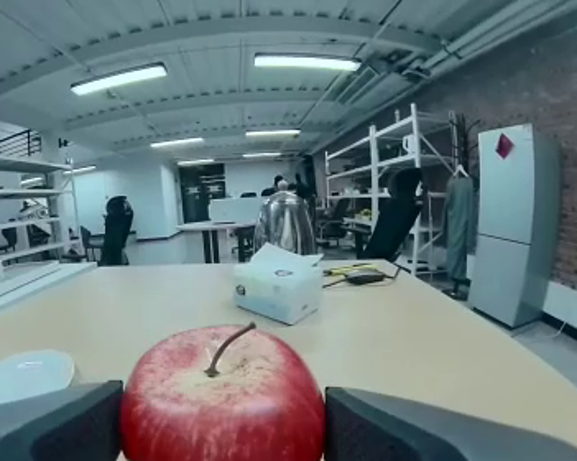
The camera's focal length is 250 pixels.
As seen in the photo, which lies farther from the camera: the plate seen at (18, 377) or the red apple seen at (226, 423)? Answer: the plate
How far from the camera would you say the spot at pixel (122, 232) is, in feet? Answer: It's roughly 6.3 ft from the lens.
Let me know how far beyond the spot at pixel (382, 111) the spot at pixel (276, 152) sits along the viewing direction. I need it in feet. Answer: Around 3.7 ft deeper.
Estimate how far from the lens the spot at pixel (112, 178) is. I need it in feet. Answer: That's 14.6 ft.
